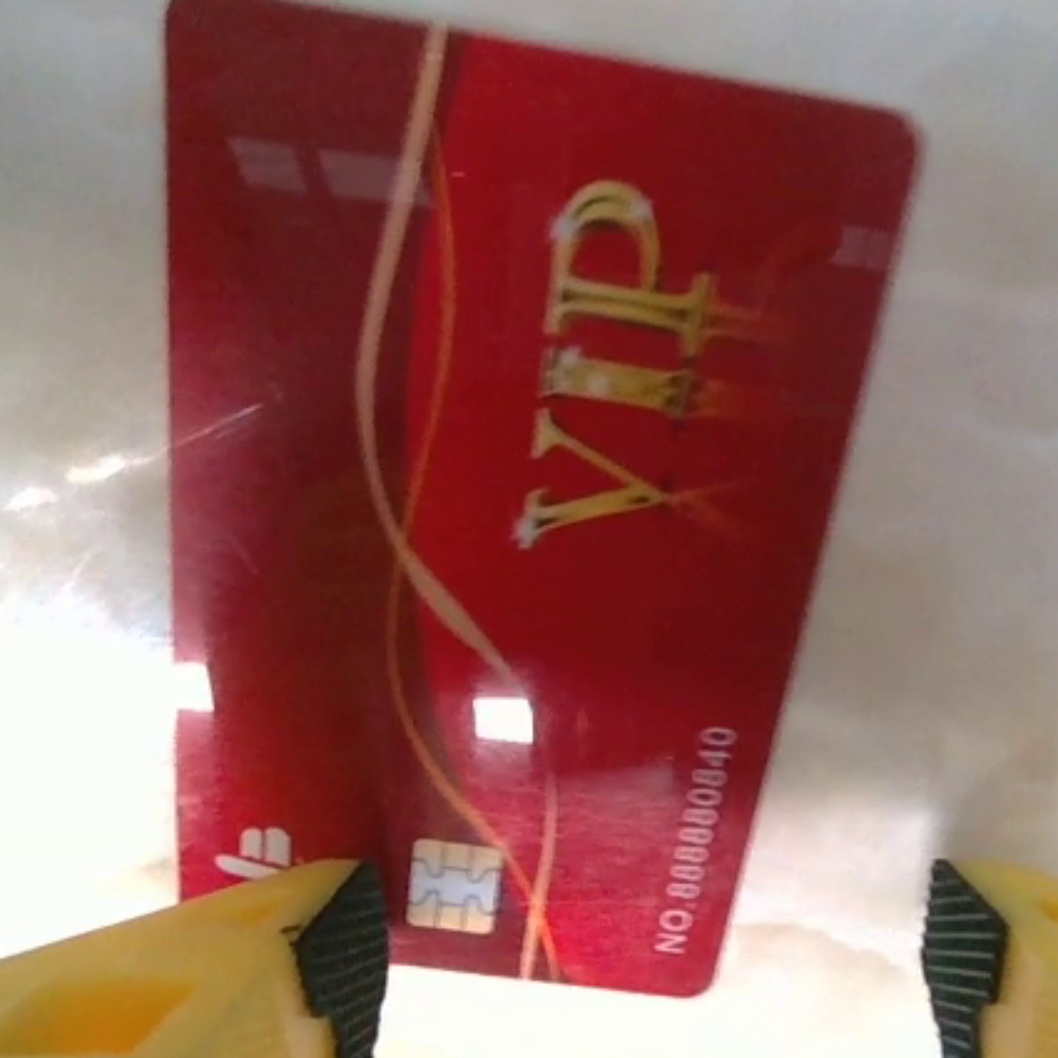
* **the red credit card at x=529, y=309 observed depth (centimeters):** 7.5
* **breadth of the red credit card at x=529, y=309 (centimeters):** 5.4
